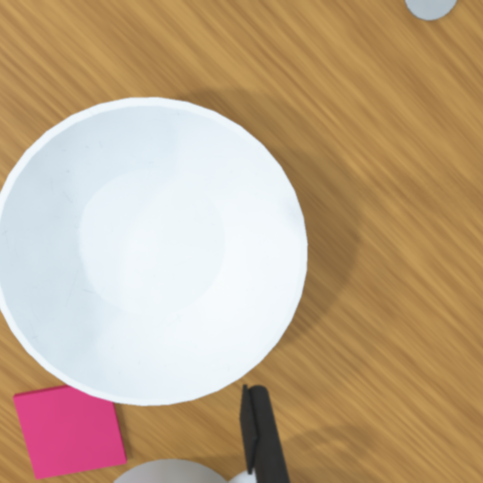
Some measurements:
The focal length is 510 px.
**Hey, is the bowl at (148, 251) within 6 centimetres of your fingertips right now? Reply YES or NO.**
NO

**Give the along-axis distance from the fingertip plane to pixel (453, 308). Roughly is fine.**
15 centimetres forward.

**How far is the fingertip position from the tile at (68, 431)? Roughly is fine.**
That's about 18 centimetres.

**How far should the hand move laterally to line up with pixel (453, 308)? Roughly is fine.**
It's 17 centimetres right.

